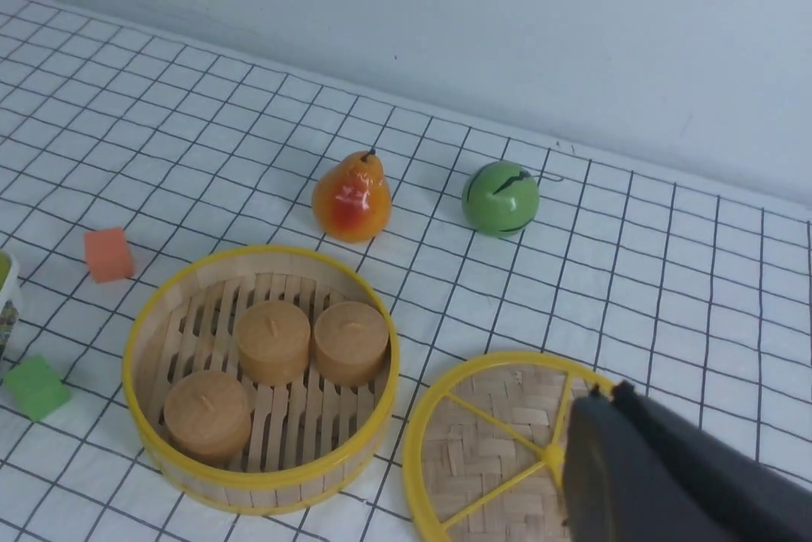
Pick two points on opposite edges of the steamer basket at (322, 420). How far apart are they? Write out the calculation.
Real size ≈ 23.2 cm
Edge pixels: (260, 246), (260, 514)
Apparent size = 514 - 246 = 268 px
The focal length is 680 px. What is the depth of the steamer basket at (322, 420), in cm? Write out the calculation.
Depth = focal length · real size / apparent size = 680 · 23.2 / 268 = 58.9 cm
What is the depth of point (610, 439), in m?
0.094
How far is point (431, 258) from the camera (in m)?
0.703
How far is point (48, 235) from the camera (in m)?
0.719
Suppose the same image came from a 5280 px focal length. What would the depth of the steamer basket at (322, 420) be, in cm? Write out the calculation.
Depth = focal length · real size / apparent size = 5280 · 23.2 / 268 = 457.1 cm
